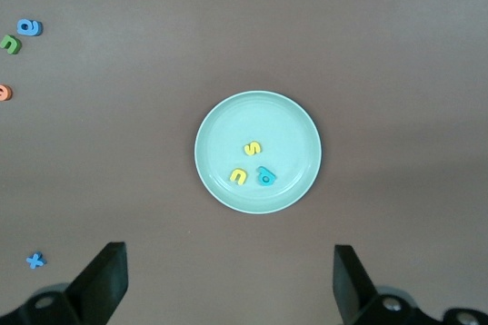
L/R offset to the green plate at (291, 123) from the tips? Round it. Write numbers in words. Three inches to the right
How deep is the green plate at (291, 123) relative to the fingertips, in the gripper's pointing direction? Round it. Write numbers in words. Sixteen inches
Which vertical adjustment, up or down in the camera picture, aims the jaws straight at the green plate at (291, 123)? Up
